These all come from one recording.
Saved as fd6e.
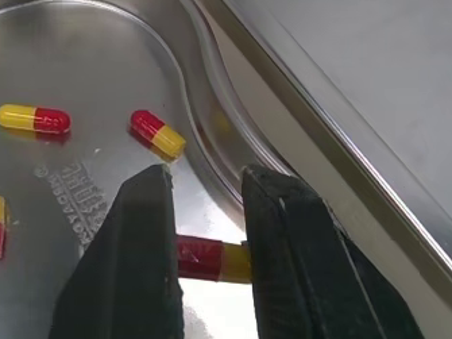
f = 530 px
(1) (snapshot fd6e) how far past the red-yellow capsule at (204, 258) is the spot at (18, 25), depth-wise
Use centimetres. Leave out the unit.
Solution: 7.1
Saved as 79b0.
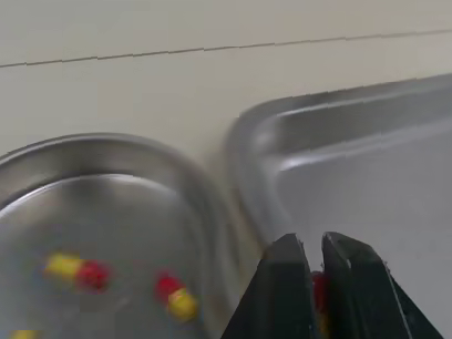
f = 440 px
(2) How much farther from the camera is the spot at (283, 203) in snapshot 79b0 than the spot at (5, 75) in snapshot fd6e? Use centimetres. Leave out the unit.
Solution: 5.0
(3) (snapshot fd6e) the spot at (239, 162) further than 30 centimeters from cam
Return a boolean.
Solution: false
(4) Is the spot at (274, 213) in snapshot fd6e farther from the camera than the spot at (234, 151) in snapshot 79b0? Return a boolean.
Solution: false
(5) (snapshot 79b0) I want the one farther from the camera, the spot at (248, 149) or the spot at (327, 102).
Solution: spot at (327, 102)
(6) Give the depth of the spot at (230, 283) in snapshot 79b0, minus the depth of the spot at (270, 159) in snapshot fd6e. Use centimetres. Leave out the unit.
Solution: 3.0
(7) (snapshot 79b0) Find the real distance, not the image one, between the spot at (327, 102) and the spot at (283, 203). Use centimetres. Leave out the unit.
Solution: 6.6
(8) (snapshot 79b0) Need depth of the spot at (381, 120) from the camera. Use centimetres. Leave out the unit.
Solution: 26.0
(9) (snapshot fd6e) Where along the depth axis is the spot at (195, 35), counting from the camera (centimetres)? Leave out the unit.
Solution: 16.4
